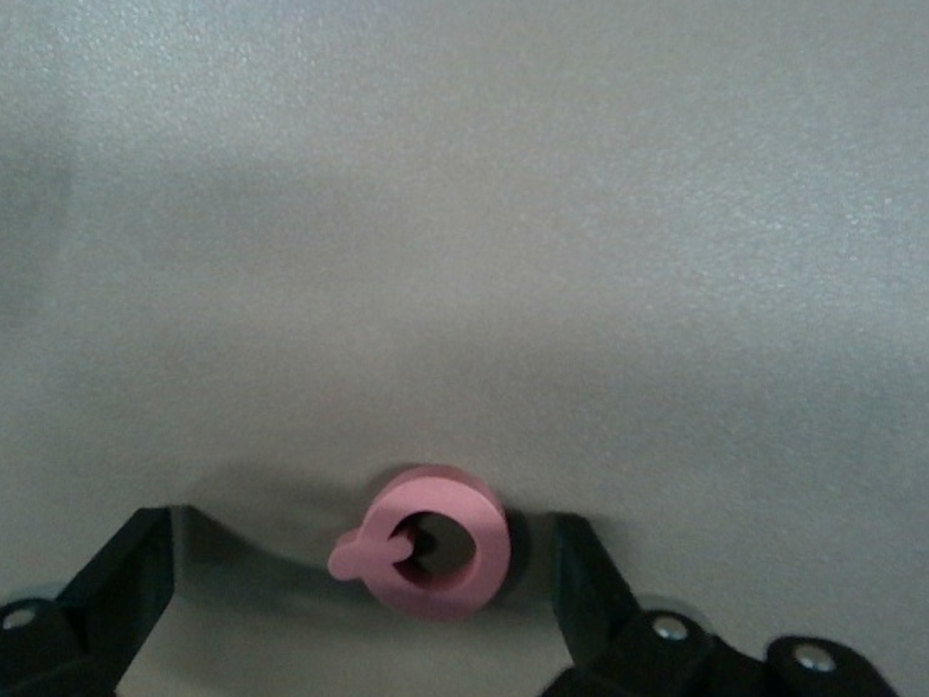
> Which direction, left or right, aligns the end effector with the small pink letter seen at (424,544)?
right
